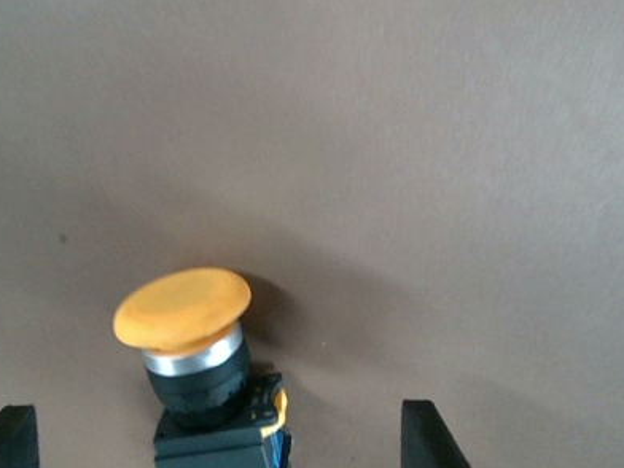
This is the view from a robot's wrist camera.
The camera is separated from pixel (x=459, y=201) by 0.181 m.
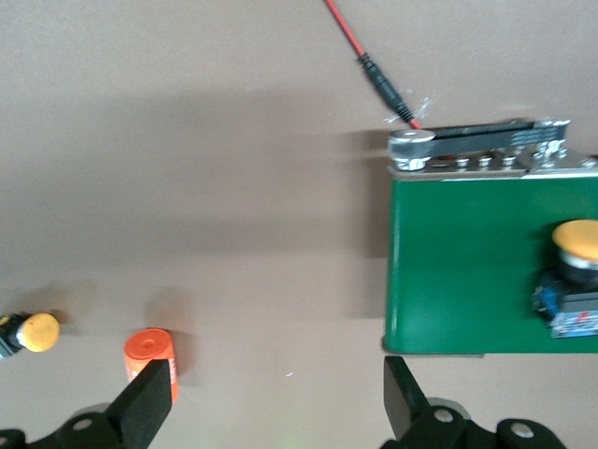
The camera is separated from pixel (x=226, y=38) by 0.261 m.
